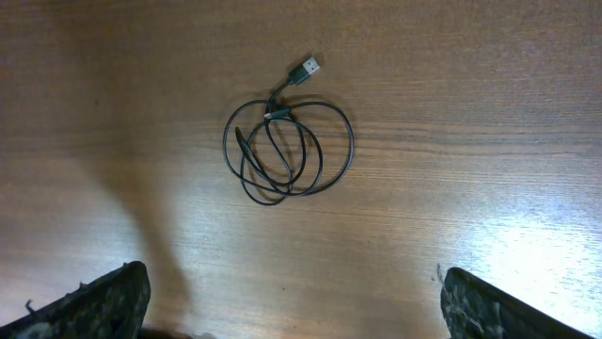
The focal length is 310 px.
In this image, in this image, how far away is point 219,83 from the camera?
0.334 meters

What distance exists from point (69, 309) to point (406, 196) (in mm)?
301

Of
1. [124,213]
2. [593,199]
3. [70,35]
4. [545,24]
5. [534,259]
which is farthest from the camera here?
[124,213]

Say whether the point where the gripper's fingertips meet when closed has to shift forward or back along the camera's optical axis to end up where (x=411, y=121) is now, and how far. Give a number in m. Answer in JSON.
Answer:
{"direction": "forward", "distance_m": 0.199}

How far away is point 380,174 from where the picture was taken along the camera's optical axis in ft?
1.043

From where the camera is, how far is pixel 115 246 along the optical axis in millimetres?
463

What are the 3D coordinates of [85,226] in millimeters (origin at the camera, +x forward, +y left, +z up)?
(467, 329, -89)

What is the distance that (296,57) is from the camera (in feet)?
0.996

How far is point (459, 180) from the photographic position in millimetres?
299

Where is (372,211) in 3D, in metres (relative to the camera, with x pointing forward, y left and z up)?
(0.333, -0.081, -0.047)

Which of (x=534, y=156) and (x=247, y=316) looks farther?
(x=247, y=316)

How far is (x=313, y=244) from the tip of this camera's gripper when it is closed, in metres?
0.278

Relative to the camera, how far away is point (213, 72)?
332mm

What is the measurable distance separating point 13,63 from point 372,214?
0.502 metres

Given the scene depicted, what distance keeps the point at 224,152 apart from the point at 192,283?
0.222 m

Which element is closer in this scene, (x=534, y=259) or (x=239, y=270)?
(x=534, y=259)

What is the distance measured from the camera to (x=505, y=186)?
0.289 m

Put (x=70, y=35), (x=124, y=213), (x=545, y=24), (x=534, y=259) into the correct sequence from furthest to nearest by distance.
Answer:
(x=124, y=213) → (x=70, y=35) → (x=534, y=259) → (x=545, y=24)

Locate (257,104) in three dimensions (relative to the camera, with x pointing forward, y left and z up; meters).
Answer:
(0.330, 0.044, 0.069)

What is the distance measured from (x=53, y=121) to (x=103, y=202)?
13.0cm

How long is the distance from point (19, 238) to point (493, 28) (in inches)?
29.04

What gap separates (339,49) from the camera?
0.291m

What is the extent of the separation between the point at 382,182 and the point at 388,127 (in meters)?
0.058

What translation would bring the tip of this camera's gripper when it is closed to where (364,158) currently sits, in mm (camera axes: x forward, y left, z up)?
(222, -69, 45)

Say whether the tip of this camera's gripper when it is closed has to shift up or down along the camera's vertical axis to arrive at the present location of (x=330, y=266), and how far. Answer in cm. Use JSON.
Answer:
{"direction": "down", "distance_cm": 8.4}

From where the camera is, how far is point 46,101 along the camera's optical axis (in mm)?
408

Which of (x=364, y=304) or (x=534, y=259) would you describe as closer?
(x=534, y=259)
